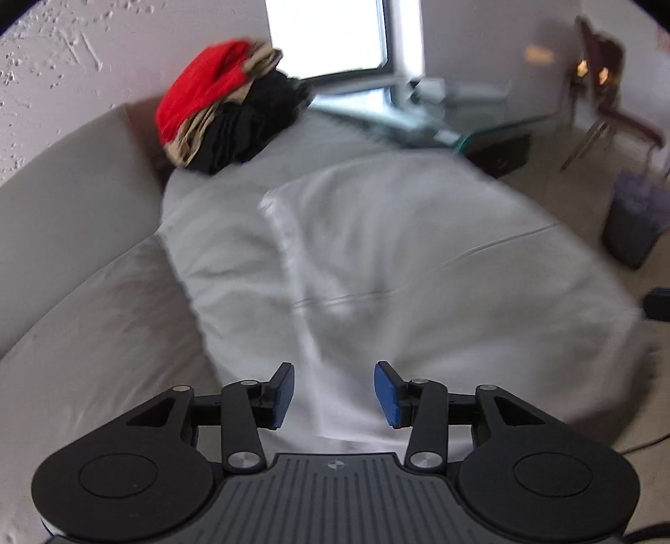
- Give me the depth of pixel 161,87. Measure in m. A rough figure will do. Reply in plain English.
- 0.47 meters.
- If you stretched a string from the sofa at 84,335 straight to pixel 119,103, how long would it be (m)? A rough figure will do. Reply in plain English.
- Looks like 0.48 meters.
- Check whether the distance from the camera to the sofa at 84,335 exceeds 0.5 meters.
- No
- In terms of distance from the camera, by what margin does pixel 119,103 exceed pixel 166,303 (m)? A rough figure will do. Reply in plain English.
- It's 0.10 meters deeper.
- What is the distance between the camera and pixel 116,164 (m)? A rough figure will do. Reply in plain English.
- Approximately 0.40 meters.
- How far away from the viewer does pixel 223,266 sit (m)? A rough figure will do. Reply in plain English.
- Its depth is about 0.31 meters.
